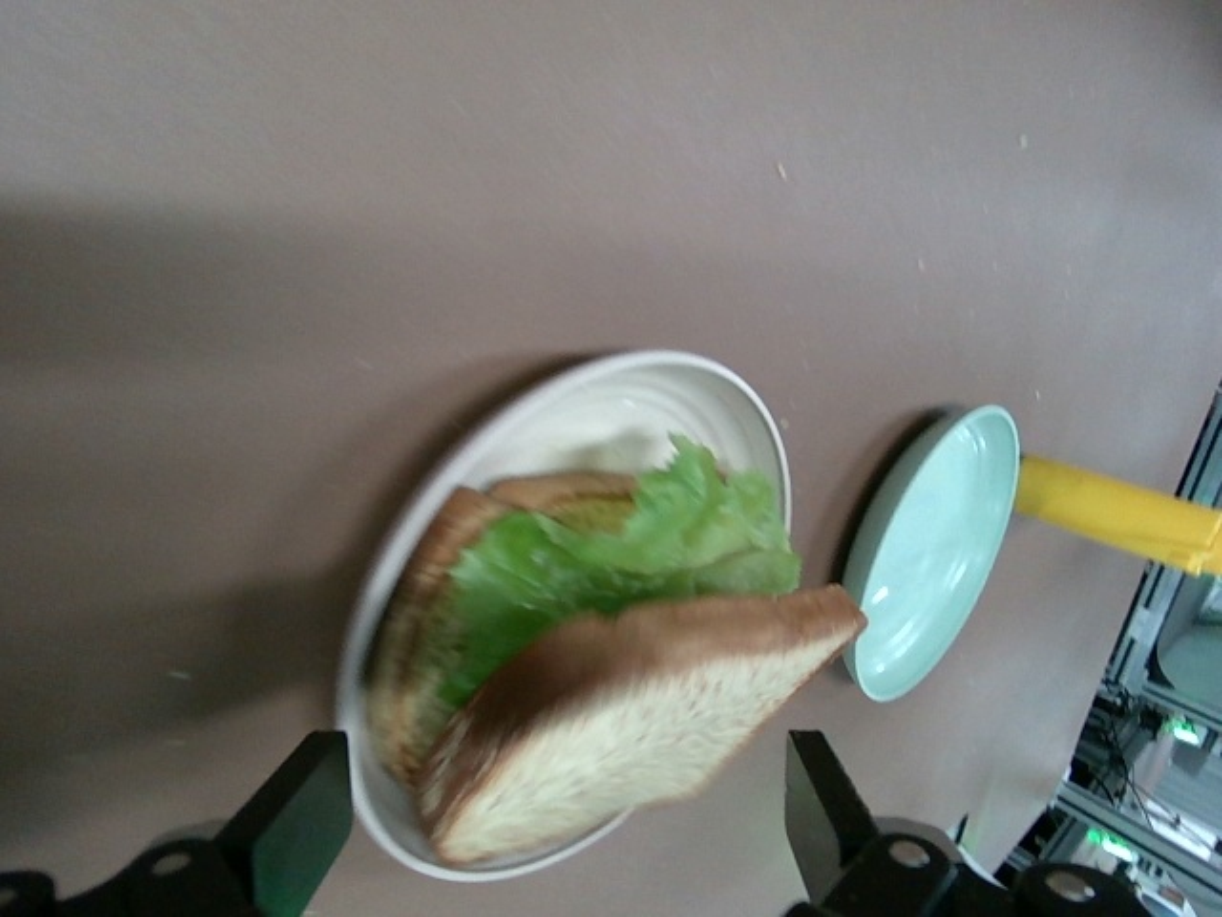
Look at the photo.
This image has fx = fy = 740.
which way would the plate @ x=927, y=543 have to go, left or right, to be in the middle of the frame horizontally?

left

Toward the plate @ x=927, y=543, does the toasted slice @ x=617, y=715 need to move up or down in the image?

up

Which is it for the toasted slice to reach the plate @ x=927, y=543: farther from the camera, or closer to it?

farther

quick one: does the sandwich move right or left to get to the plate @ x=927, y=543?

right

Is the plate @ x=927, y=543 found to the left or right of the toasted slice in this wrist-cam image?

right

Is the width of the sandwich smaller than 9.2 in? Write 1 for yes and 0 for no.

1

